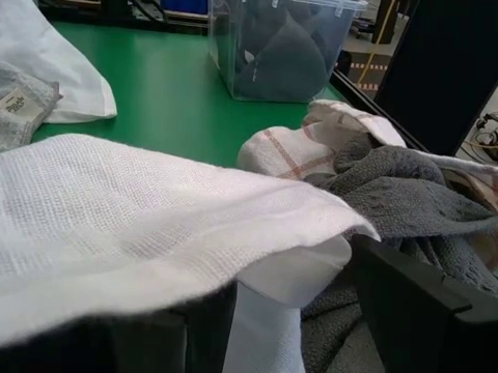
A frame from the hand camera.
Would the grey waffle towel at (388, 180) sit on the right once the photo is rotated through 180 degrees?
no

Tapping the grey waffle towel at (388, 180) on its left edge sends it which way, away from the centre or toward the centre of the image?
away from the centre

